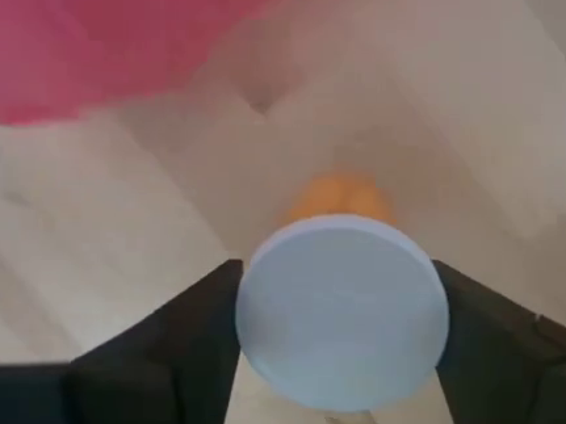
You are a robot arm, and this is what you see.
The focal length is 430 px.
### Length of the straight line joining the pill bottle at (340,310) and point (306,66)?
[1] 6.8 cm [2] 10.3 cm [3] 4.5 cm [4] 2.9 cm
[2] 10.3 cm

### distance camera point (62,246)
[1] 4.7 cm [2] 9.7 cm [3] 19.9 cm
[3] 19.9 cm

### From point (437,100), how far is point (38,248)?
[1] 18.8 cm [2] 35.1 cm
[1] 18.8 cm

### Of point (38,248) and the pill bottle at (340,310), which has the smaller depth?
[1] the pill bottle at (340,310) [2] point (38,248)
[1] the pill bottle at (340,310)

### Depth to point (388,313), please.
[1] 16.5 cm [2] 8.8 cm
[2] 8.8 cm

